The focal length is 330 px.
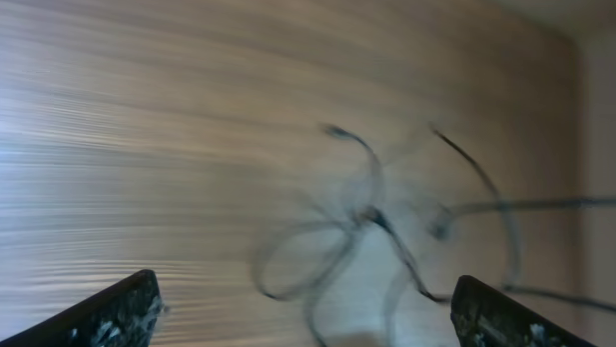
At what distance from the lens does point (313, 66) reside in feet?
1.536

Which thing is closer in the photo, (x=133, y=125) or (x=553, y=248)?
(x=133, y=125)

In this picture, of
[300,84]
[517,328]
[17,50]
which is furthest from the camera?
[300,84]

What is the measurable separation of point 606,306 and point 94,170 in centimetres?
106.1

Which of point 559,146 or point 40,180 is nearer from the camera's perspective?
point 40,180

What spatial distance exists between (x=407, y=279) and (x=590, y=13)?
0.697m

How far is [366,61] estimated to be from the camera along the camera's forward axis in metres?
0.510

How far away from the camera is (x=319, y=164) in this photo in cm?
46.3

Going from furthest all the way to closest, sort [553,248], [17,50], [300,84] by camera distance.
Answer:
[553,248] > [300,84] > [17,50]

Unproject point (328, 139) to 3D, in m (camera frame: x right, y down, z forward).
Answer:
(0.030, -0.050, 0.472)

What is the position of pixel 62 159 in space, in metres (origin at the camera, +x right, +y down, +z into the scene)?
(-0.256, -0.015, 0.335)

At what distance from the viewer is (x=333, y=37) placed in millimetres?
485

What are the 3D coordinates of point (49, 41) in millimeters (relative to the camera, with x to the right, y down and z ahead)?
(-270, -138, 336)

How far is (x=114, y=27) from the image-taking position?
1.188 ft

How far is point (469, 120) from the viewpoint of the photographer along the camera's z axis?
1.981 ft

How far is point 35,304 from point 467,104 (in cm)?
69.0

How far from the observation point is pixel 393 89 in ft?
1.737

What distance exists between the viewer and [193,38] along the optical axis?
39.8 centimetres

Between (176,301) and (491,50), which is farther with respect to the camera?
(491,50)

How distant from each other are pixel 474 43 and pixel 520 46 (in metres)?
0.151

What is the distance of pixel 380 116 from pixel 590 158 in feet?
2.118

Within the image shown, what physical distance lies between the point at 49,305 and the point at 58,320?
0.351 meters

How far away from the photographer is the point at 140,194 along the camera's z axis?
0.364 m
